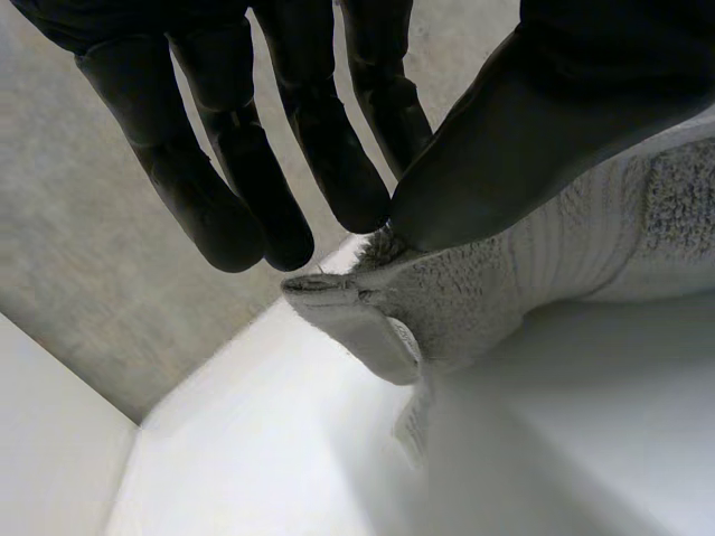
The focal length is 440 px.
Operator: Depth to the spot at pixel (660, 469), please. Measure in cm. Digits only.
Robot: 16.6
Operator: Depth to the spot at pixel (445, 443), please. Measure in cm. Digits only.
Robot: 24.1
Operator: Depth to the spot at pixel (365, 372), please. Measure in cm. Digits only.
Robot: 34.9
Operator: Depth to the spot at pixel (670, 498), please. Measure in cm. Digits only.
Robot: 15.8
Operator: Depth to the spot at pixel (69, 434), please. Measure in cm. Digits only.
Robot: 49.6
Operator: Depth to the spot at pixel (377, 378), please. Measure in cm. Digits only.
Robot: 33.1
